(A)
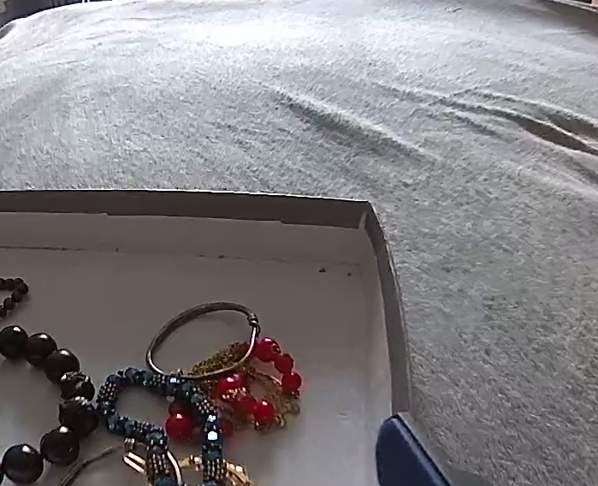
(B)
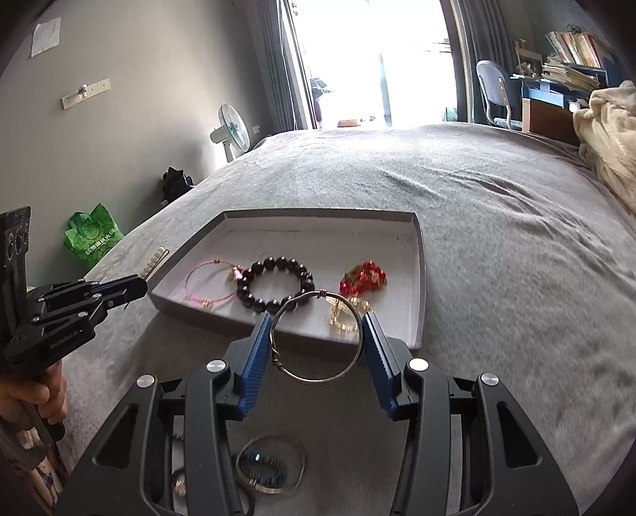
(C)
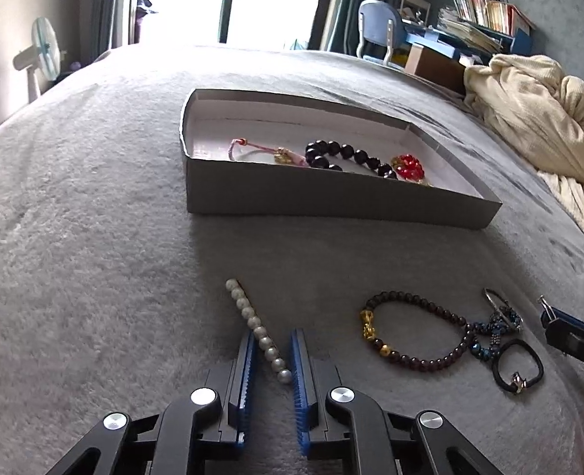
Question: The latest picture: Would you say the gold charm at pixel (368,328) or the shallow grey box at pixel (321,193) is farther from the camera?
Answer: the shallow grey box

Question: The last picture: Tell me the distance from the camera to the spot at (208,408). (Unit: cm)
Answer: about 6.5 centimetres

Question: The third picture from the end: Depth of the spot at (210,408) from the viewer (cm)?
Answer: about 17.6 centimetres

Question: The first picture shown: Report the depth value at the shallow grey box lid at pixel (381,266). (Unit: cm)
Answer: about 21.7 centimetres

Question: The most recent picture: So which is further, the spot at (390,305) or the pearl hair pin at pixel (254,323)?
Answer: the spot at (390,305)

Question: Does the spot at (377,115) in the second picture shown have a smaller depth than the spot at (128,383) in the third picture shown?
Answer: no

